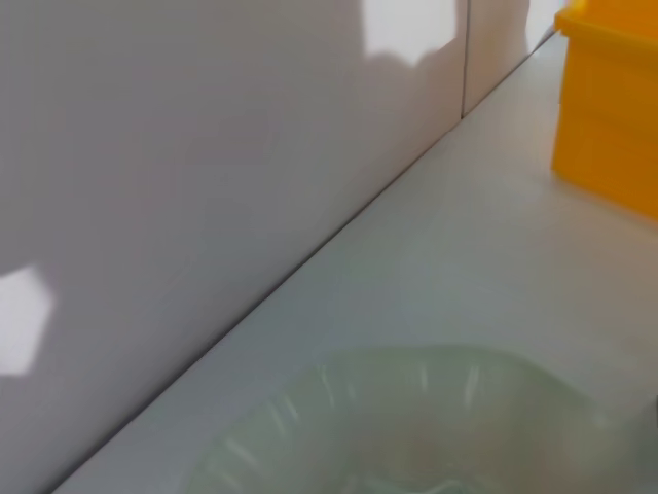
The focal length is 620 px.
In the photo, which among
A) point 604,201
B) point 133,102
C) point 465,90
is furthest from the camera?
point 465,90

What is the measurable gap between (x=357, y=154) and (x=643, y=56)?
16.9 cm

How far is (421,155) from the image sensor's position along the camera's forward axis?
1.550ft

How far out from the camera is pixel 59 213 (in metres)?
0.260

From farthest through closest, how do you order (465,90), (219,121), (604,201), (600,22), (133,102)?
(465,90) → (604,201) → (600,22) → (219,121) → (133,102)

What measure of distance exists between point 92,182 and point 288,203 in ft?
0.440

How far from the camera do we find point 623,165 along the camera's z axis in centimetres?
38.9

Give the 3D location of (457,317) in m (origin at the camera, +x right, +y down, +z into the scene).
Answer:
(0.080, 0.040, 0.369)

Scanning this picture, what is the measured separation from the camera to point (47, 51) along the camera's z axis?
22.8cm

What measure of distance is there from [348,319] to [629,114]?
201mm

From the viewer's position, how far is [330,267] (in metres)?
0.407

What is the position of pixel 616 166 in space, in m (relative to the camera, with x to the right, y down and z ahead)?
(0.183, -0.052, 0.394)

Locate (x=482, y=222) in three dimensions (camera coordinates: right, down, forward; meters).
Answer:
(0.107, -0.018, 0.416)

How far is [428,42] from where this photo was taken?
0.414 metres

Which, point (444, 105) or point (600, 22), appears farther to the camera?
point (444, 105)

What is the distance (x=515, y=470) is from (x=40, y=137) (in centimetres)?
25.7

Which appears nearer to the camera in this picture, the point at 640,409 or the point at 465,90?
the point at 640,409

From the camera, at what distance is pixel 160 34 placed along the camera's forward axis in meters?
0.259

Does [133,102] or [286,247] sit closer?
[133,102]

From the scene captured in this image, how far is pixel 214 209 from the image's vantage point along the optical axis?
0.328 meters

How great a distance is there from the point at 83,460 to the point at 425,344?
19.6 cm

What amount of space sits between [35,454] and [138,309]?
8.5 centimetres

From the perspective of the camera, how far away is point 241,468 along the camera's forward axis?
1.022 feet
